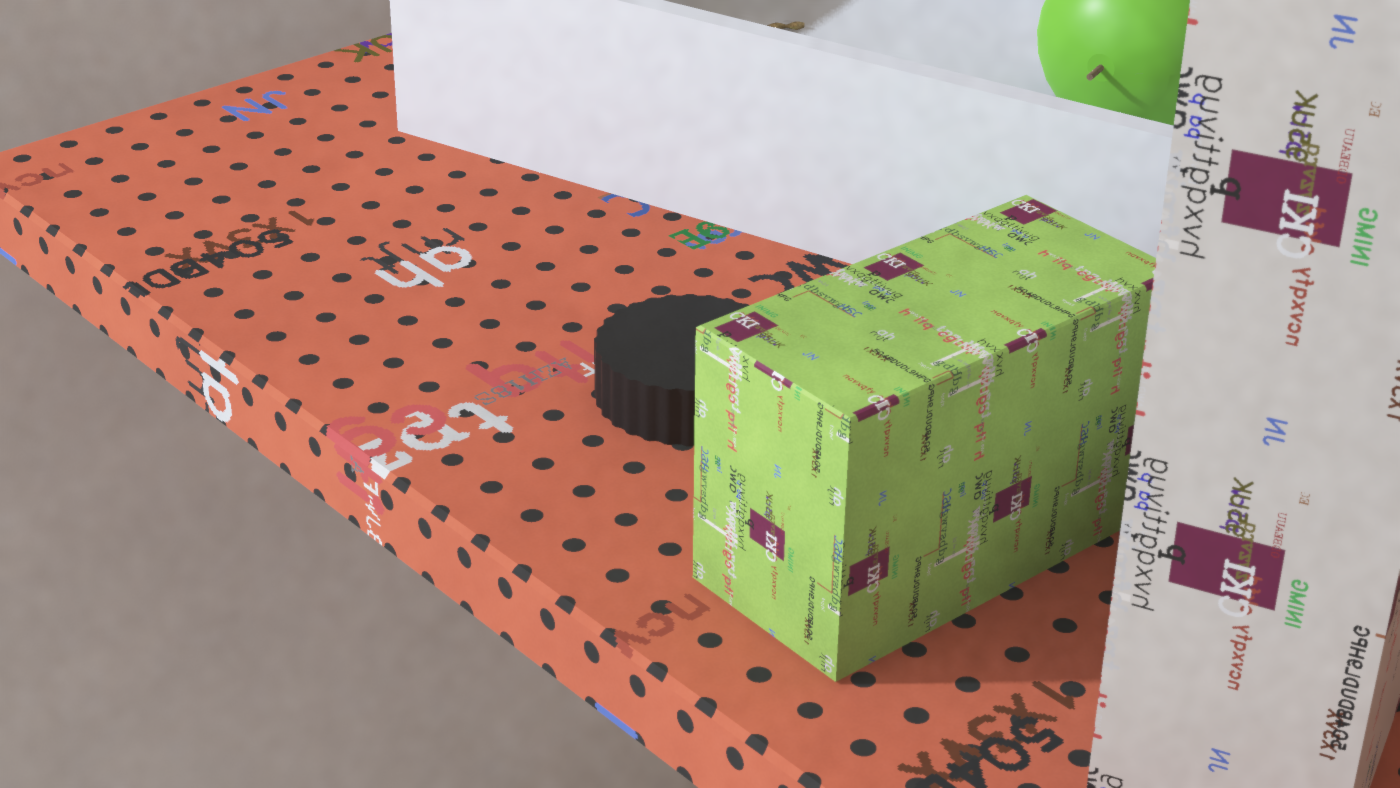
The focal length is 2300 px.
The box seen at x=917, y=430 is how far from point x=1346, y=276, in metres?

0.144 meters.

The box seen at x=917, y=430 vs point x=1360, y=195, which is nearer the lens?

Point x=1360, y=195.

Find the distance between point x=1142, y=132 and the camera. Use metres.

0.705 meters.

